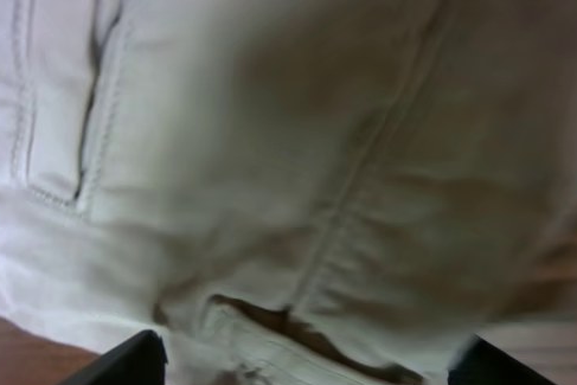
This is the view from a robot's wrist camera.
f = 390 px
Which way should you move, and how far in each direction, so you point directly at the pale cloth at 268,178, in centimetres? 0.9 left, 3.9 up
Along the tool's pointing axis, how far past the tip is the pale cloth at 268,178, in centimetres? 1.8
